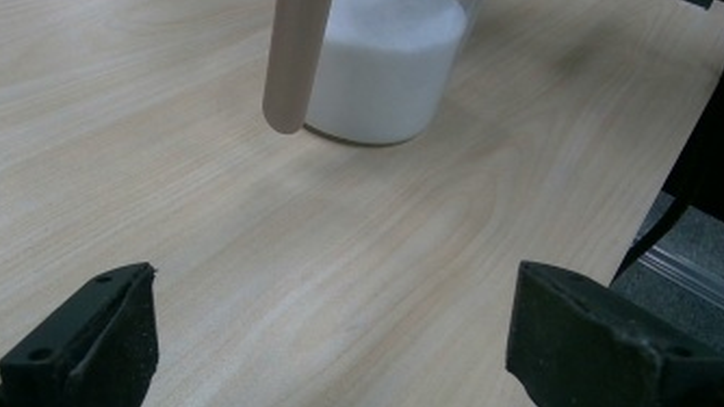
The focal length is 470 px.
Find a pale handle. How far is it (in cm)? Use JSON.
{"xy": [291, 40], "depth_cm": 14.9}
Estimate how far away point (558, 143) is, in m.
0.24
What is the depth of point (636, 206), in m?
0.21
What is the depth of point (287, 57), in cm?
15.3
